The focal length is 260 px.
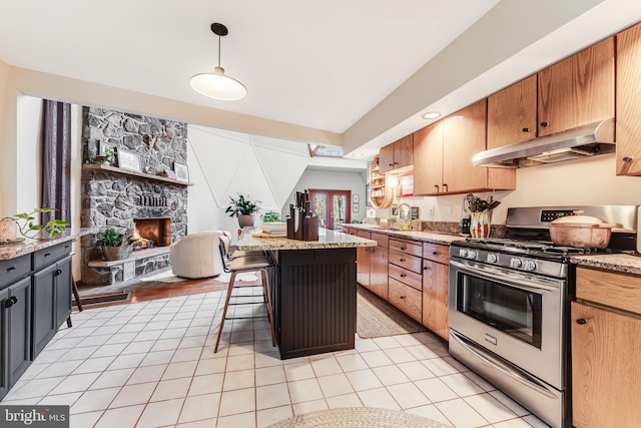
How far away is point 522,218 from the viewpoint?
2.17 m

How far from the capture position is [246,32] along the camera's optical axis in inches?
79.3

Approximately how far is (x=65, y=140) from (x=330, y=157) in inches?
239

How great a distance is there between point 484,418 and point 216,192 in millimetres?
6890

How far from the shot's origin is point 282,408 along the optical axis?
1478 millimetres

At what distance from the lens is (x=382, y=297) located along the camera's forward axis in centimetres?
318

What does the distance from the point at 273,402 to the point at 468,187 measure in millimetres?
2320

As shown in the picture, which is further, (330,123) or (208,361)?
(330,123)

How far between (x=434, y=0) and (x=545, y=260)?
1688 mm

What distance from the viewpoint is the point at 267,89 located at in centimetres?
290

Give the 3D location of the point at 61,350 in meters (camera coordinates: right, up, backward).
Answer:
(-2.03, -1.07, -2.06)

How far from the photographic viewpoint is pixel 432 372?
1831mm

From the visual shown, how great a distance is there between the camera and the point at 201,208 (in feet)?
21.7

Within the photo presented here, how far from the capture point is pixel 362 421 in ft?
4.50

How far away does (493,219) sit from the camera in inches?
97.9

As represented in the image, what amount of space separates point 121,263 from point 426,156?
14.5 ft

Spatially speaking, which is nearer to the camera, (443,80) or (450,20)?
(450,20)

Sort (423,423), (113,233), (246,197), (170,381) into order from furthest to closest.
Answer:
(246,197)
(113,233)
(170,381)
(423,423)

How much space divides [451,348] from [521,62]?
2.08 meters

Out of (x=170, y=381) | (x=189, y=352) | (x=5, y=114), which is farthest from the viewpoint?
(x=5, y=114)

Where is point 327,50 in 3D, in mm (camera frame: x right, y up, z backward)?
(55, 1374, -2215)

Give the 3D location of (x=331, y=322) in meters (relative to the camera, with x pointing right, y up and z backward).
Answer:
(0.08, -0.85, -2.07)

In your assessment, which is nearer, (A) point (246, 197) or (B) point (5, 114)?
(B) point (5, 114)
